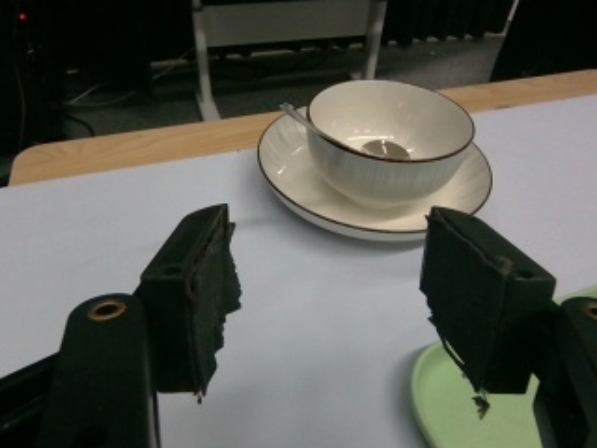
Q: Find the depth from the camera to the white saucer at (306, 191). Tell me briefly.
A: The white saucer at (306, 191) sits about 31.9 centimetres away.
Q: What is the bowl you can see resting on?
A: The bowl is resting on a white plate with a dark rim.
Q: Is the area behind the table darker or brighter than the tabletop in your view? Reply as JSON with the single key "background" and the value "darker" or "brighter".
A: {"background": "darker"}
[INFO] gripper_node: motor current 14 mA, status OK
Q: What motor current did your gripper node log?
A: 14 mA
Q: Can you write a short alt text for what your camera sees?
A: Two dark gripper fingers frame a table with a spoon in a white bowl on a matching plate, and part of a green dish at the lower right.
